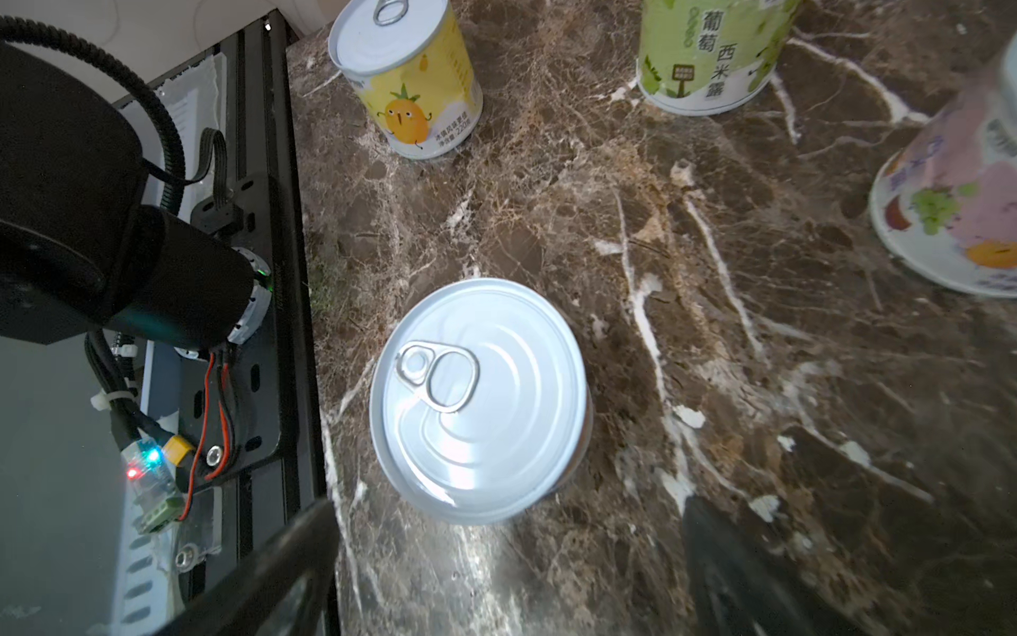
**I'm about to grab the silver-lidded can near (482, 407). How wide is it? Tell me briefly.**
I'd say 7.5 cm.

